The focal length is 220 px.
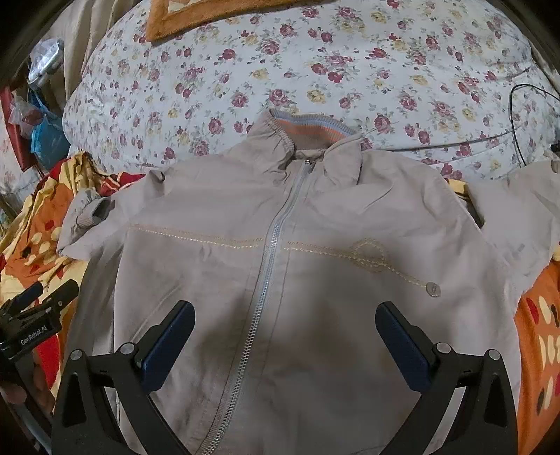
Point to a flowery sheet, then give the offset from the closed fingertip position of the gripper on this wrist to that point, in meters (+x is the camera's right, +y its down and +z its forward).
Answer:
(315, 63), offset (0.048, -0.313, 0.123)

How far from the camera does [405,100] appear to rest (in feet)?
0.771

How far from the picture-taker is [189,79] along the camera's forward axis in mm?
290

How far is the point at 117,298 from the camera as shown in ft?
0.477

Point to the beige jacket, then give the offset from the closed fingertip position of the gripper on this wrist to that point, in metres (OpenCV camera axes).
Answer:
(298, 280), offset (0.010, -0.004, 0.041)

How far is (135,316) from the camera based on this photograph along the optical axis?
135 mm

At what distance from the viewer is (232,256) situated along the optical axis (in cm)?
19.3

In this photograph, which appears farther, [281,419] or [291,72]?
[291,72]

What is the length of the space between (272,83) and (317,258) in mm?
276

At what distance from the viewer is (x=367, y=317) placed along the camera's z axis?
0.463 ft

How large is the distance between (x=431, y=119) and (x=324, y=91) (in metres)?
0.169

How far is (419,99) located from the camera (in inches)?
8.97

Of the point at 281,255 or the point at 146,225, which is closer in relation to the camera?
the point at 281,255

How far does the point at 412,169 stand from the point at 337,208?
0.389 ft

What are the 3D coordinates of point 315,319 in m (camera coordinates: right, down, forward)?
(0.022, 0.057, 0.146)

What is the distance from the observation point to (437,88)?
0.703ft

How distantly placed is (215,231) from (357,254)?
142 mm

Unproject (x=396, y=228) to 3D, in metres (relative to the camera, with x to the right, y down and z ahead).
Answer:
(0.111, -0.011, 0.194)

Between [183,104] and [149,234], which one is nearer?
[149,234]
